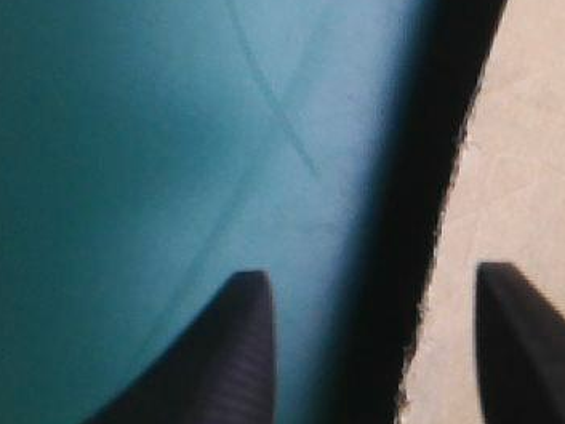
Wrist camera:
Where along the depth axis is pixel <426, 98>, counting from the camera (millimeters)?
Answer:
243 mm or so.
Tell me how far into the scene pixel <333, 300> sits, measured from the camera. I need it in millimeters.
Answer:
Depth: 251 mm.
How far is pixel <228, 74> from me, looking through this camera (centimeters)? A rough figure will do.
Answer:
The camera is 23 cm from pixel <228, 74>.
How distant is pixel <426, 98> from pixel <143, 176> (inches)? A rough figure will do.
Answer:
My estimate is 3 in.
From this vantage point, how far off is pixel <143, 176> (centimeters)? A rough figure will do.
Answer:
Looks like 23 cm.
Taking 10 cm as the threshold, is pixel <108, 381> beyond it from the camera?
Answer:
Yes.
